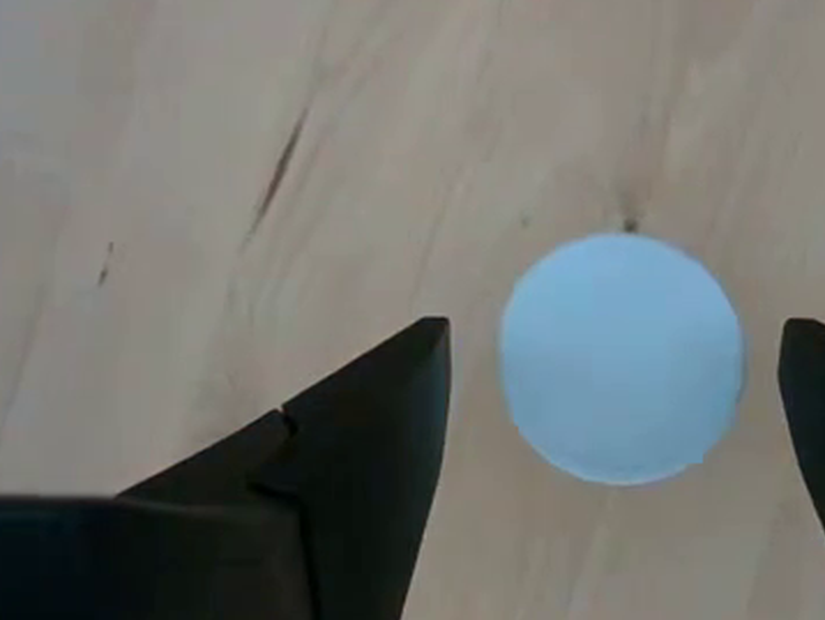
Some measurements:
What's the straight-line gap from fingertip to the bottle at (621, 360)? The bottle at (621, 360) is 0.3 inches away.
